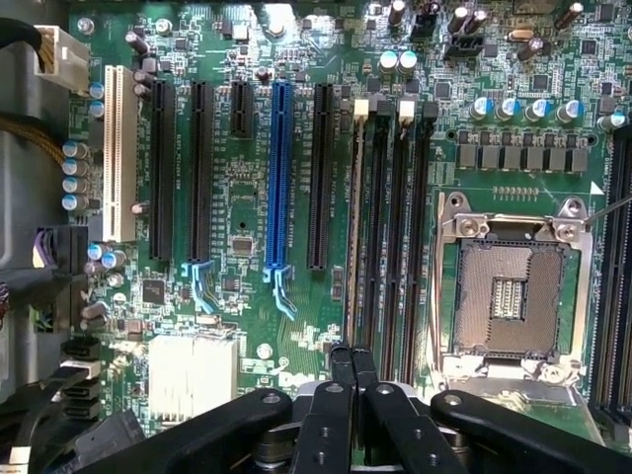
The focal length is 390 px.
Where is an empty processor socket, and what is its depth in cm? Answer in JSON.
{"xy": [509, 297], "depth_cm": 19.2}
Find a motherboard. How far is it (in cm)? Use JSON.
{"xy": [246, 297], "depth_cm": 20.3}
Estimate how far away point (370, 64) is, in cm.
19.1
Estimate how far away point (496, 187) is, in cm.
18.9
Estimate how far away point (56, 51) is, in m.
0.18
